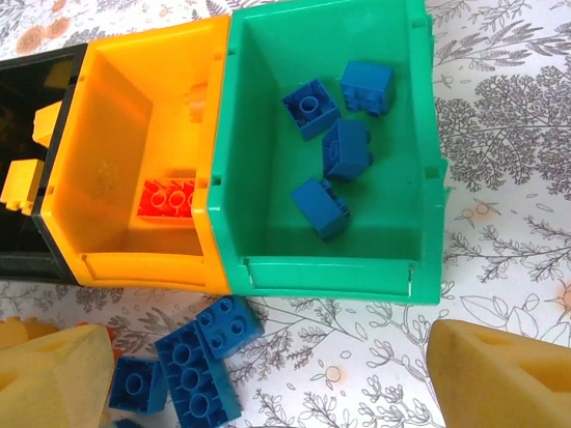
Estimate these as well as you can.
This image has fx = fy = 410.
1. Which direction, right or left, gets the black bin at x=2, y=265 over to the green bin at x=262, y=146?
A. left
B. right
B
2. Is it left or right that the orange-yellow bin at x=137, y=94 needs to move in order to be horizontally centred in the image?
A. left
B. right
B
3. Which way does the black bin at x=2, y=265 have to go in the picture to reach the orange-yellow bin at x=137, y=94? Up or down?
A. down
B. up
B
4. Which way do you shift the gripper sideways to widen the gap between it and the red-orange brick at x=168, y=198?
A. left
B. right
B
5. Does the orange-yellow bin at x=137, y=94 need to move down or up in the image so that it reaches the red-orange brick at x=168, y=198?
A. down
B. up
A
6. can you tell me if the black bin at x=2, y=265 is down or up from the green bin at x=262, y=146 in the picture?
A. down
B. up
A
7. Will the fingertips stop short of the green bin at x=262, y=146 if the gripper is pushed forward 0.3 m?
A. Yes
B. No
B
